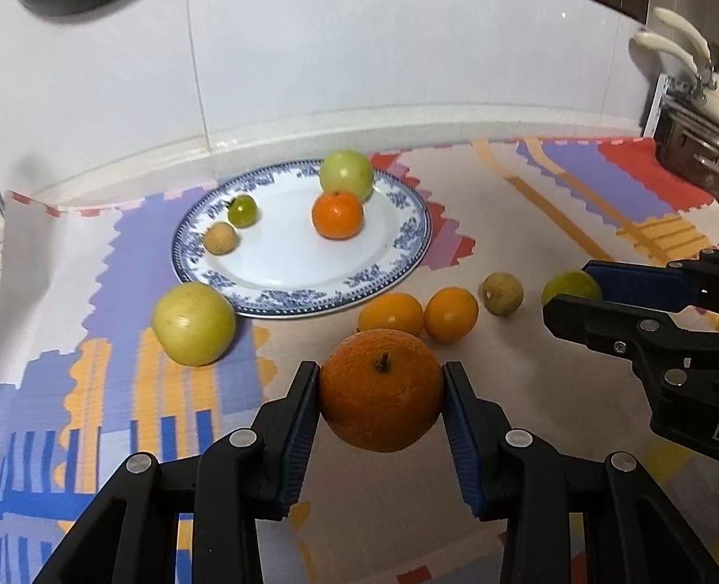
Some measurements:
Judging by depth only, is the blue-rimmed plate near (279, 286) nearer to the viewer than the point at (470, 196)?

yes

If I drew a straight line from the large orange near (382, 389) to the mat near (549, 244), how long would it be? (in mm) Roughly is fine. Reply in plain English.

The distance is about 256 mm.

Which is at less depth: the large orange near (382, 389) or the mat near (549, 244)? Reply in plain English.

the large orange

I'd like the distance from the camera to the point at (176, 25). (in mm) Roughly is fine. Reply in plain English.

243 mm, roughly.

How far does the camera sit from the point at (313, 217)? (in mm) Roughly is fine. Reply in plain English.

Somewhere near 274 mm.

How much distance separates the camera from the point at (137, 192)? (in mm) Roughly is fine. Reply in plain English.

335 mm from the camera.

